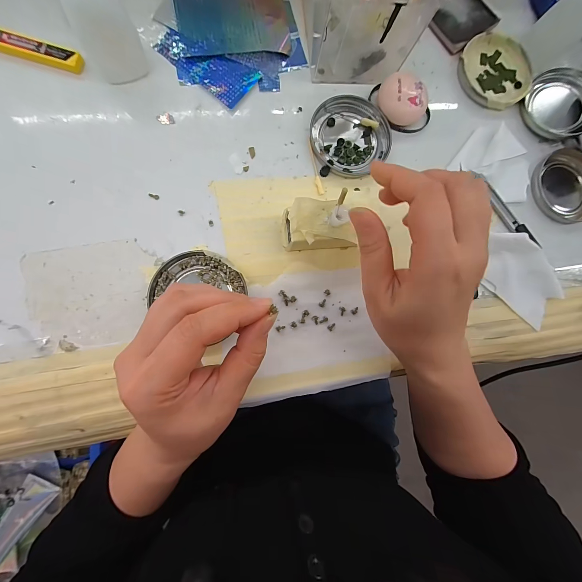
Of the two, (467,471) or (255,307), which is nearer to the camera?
(255,307)

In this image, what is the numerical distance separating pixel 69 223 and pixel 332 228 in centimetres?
22.2

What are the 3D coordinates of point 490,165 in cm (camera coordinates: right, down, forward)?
(20.6, -12.9, 27.3)

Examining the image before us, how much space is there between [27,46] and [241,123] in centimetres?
18.6

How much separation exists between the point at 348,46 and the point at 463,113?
138 mm

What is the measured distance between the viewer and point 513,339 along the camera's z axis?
26.1cm

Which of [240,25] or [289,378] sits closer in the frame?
[289,378]

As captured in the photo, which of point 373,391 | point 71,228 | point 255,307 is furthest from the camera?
point 373,391

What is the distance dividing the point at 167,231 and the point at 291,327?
13.9 cm

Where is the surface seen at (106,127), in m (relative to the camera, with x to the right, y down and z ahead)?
(-0.162, -0.144, 0.233)

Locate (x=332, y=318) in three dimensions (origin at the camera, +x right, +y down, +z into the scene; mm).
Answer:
(38, 25, 245)

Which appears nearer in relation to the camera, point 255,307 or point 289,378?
point 255,307

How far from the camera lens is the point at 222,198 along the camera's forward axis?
24.3 cm

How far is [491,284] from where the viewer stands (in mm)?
268

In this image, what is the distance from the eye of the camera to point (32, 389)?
20.6 cm

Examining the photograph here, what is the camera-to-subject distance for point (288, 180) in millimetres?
252

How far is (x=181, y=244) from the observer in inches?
9.22

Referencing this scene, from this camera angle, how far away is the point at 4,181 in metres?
0.217

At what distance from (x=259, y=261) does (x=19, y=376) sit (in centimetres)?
21.1

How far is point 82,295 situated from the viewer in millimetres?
221

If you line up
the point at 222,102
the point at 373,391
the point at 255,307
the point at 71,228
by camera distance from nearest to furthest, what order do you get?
the point at 255,307
the point at 71,228
the point at 222,102
the point at 373,391

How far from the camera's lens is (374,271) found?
170 mm

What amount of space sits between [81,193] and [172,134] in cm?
9.5
